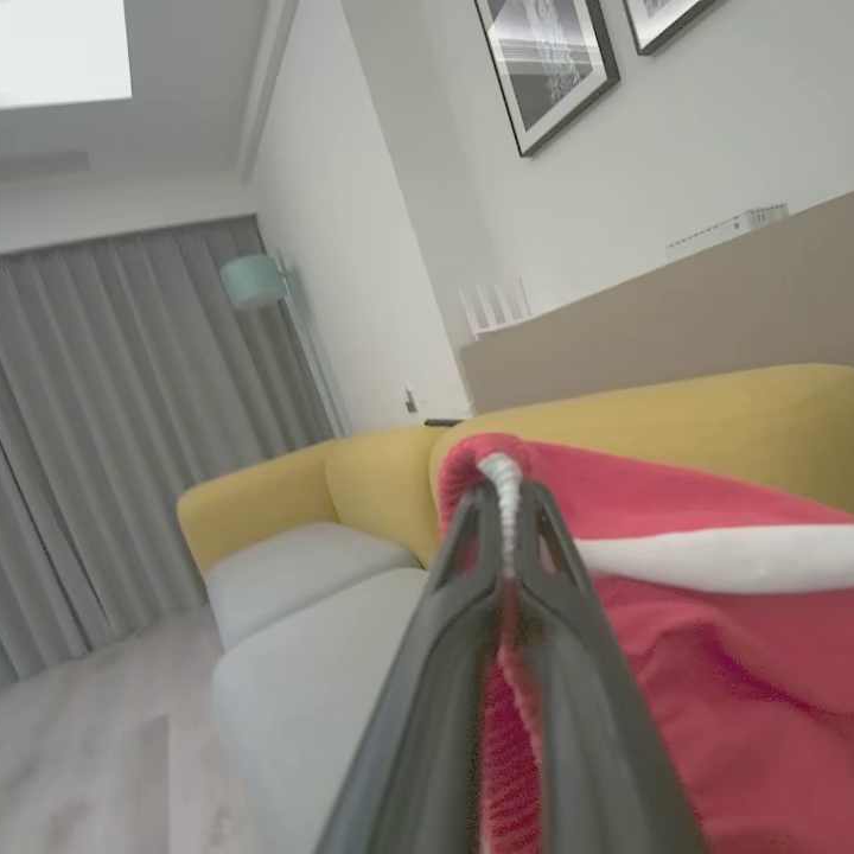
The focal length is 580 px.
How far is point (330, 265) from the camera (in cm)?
261.5
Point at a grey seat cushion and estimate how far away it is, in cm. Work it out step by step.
Location: (274, 582)
Edges: (212, 610), (377, 537)
Apparent span = √((377 − 212)² + (610 − 537)²) = 180 px
Actual span ≈ 56.6 cm
Depth = focal length × actual span / apparent span = 580 × 56.6 / 180 = 182.4 cm
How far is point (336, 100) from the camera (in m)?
2.013
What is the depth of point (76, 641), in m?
2.896
